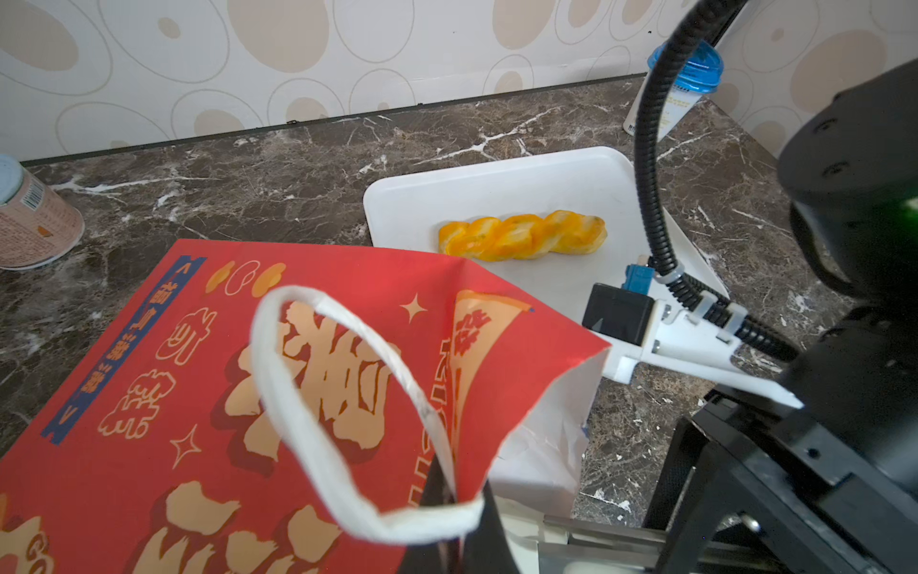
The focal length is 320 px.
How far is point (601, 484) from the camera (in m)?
0.28
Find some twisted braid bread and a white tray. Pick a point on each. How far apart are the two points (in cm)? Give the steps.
Twisted braid bread: pixel (527, 236), depth ≈ 35.5 cm
White tray: pixel (581, 180), depth ≈ 44.9 cm
Difference in the image plane ≈ 13.0 cm
Depth difference = 44.9 - 35.5 = 9.4 cm
Distance = √(difference in the image plane² + depth difference²) = √(13.0² + 9.4²) = 16.0 cm
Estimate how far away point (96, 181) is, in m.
0.35
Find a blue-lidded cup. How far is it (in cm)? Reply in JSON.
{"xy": [699, 76], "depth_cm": 42.6}
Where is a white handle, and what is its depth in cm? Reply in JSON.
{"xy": [409, 524], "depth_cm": 6.4}
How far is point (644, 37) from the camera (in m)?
0.59
